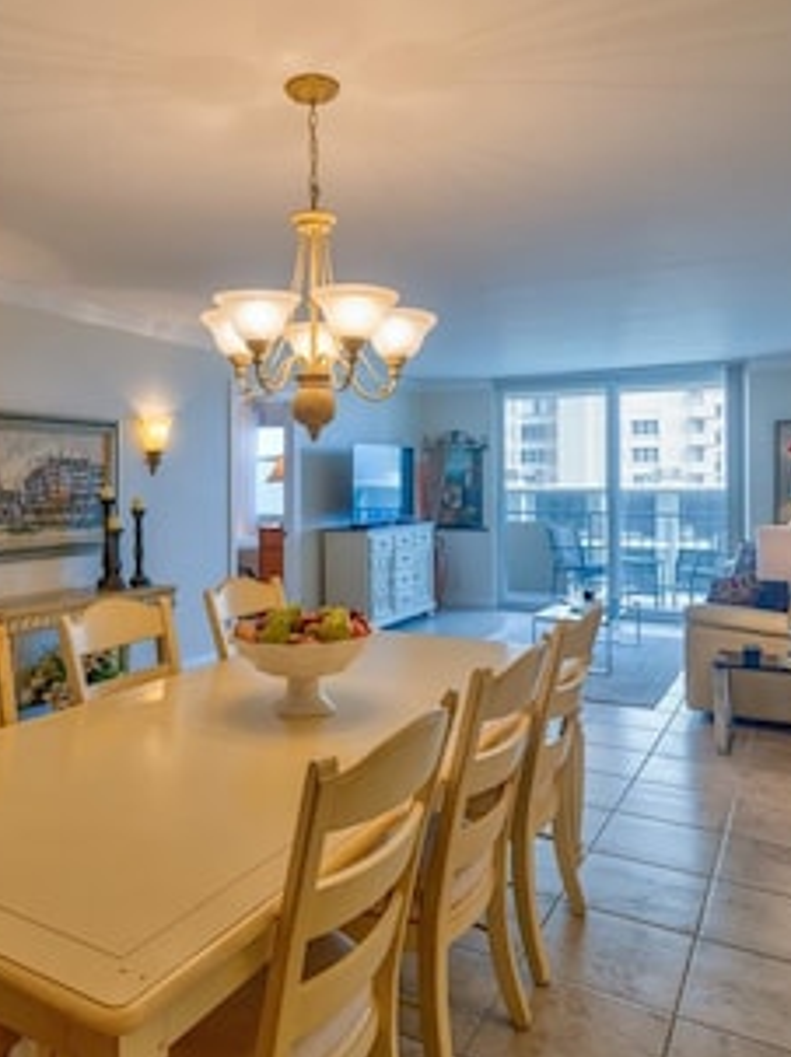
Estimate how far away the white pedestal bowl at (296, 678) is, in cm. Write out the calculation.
Edge pixels: (235, 645), (368, 642)
Physical size ≈ 33.1 cm
Apparent size = √((368 - 235)² + (645 - 642)²) = 133 px
Focal length ≈ 830 px
Depth = focal length · physical size / apparent size = 830 · 33.1 / 133 = 206.6 cm
